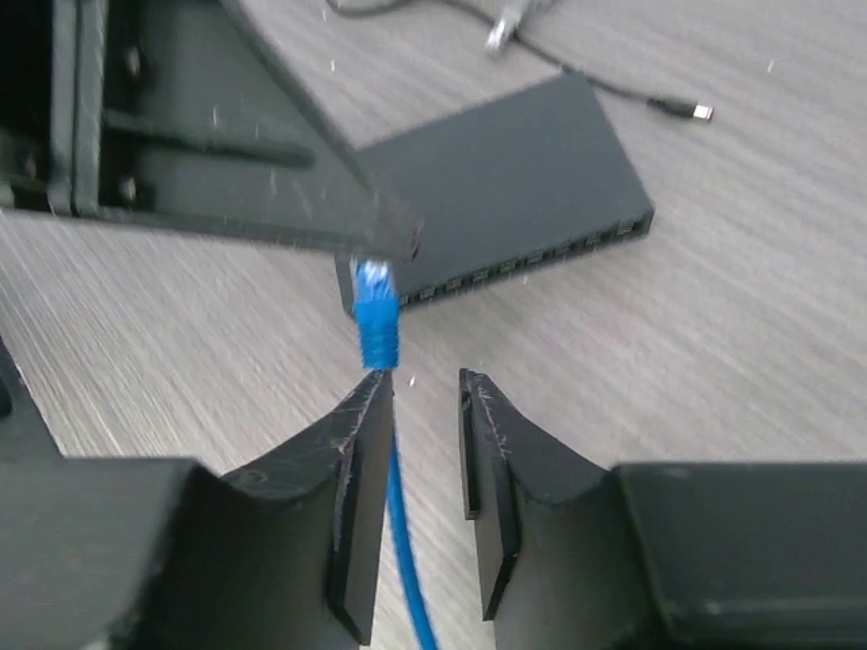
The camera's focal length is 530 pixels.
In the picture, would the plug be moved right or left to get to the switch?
right
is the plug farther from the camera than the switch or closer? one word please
closer
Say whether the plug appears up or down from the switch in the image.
down
